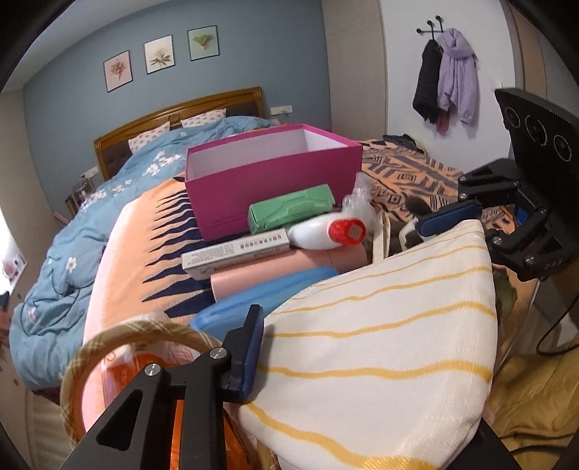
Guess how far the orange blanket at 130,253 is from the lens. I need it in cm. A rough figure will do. 33cm
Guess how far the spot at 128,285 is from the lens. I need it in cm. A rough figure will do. 27cm
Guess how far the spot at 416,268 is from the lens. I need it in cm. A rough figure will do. 9cm
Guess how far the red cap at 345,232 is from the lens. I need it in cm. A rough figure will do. 18cm
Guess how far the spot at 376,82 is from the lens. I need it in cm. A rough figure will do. 149cm
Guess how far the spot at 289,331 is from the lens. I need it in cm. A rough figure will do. 10cm
